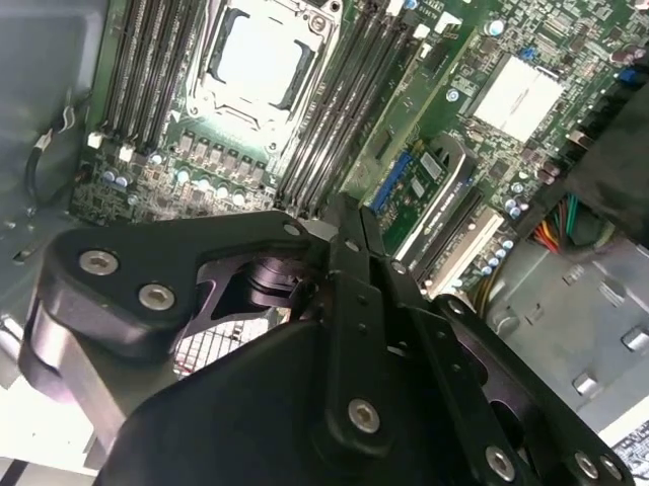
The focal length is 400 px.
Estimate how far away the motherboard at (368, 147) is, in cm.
27.9
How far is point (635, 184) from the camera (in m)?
0.220
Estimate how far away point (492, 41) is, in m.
0.245
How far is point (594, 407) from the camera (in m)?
0.222
